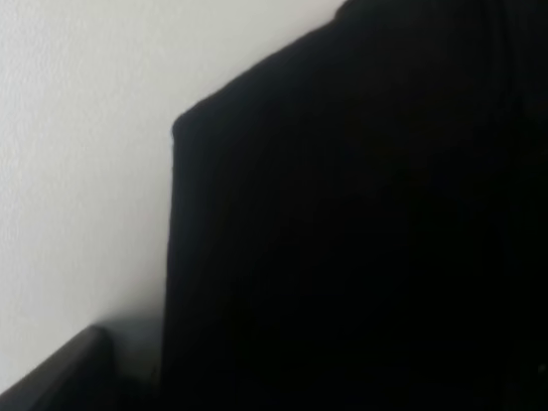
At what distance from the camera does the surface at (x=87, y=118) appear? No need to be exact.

The surface at (x=87, y=118) sits 5in from the camera.

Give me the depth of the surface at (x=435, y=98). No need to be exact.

From where the picture was taken, the surface at (x=435, y=98) is about 5in away.

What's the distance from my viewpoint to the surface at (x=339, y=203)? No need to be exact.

The distance between the lens and the surface at (x=339, y=203) is 5in.

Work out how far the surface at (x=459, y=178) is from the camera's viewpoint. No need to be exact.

Relative to the camera, the surface at (x=459, y=178) sits at a depth of 5in.

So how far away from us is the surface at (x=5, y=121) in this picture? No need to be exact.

The depth of the surface at (x=5, y=121) is 4in.

